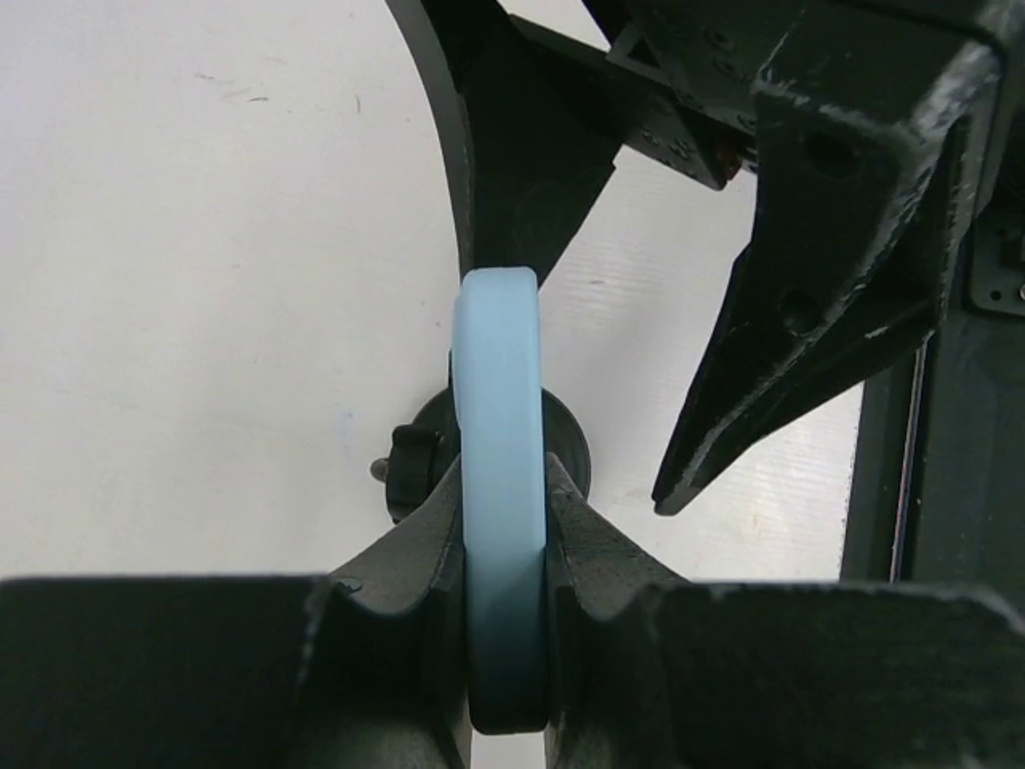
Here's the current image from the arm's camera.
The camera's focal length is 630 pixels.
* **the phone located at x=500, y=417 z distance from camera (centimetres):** 9
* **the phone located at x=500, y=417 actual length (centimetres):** 7
